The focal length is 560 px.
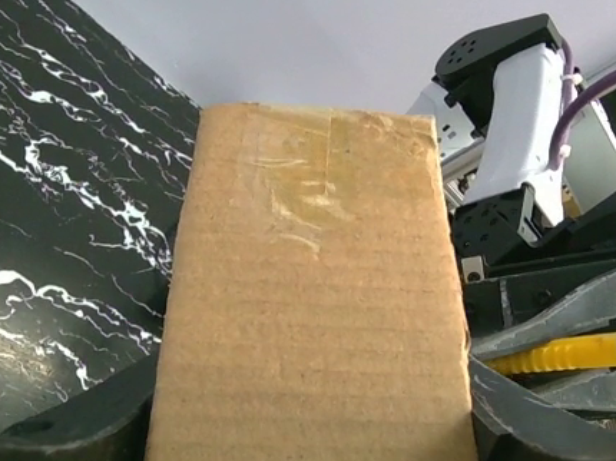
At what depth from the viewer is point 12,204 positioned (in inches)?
20.59

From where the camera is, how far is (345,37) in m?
0.80

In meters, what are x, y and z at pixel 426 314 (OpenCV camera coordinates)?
(0.019, 0.014, 0.090)

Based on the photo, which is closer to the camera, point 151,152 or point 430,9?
point 151,152

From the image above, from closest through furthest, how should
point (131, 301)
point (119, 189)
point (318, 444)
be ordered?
1. point (318, 444)
2. point (131, 301)
3. point (119, 189)

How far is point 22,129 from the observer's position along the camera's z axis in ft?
1.87

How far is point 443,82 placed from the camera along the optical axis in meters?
0.55

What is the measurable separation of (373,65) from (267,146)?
0.76m

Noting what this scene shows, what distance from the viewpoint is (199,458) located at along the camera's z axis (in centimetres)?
7.9

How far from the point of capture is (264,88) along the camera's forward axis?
2.812ft

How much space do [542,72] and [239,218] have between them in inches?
17.50

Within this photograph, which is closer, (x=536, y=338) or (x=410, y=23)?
(x=536, y=338)

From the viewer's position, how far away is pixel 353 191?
0.10m

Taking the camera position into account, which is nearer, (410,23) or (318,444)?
(318,444)

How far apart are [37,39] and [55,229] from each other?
24.4cm

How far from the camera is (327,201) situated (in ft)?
0.32

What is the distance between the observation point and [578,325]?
196 mm

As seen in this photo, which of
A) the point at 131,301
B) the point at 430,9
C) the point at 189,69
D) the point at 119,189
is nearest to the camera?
the point at 131,301

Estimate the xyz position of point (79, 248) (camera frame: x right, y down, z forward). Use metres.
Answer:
(-0.223, 0.018, 0.554)

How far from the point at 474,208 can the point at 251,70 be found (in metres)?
0.54

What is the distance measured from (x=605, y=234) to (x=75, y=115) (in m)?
0.55

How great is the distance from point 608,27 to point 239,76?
0.53 meters

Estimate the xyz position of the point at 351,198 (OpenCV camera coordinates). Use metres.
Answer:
(0.008, -0.006, 0.098)
